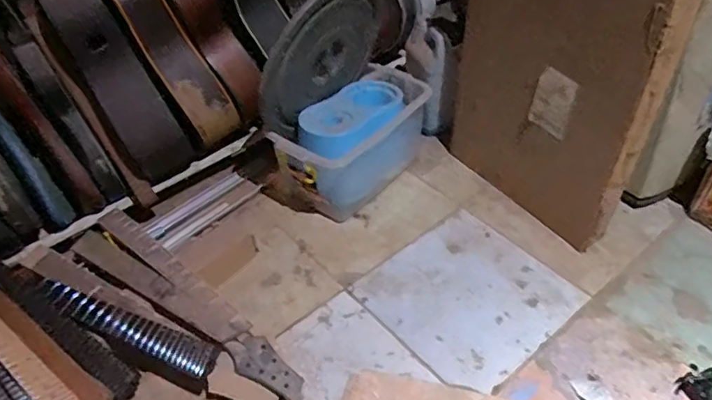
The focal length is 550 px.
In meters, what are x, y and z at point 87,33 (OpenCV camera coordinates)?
(-0.601, -0.372, 1.233)

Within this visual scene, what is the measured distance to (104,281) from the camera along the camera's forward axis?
121.9 cm

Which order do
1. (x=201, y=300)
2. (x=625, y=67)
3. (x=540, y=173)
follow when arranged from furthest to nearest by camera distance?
(x=540, y=173)
(x=201, y=300)
(x=625, y=67)

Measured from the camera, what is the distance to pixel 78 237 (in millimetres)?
1348

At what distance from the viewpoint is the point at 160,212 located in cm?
151.5

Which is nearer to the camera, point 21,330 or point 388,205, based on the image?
point 21,330

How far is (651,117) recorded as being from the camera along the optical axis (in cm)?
109.1

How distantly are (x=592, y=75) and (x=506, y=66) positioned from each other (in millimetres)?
225

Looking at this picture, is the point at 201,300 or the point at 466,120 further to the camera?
the point at 466,120

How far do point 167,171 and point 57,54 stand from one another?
38.8 cm

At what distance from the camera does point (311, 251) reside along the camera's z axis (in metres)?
1.408

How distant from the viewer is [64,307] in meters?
1.162

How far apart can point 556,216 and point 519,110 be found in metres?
0.277

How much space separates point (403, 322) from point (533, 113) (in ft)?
1.823

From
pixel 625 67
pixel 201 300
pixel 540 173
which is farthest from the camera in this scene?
pixel 540 173

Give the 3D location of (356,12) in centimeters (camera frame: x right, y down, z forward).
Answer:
(0.0, -44.4, 130.1)

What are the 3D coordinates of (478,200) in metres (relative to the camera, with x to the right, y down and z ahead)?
(0.335, 0.001, 1.505)

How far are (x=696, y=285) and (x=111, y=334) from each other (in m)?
1.292

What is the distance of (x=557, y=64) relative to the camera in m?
1.235

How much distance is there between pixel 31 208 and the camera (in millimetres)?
1523

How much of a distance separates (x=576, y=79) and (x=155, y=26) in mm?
958

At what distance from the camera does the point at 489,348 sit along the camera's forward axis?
116.7cm

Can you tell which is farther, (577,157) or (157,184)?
(157,184)
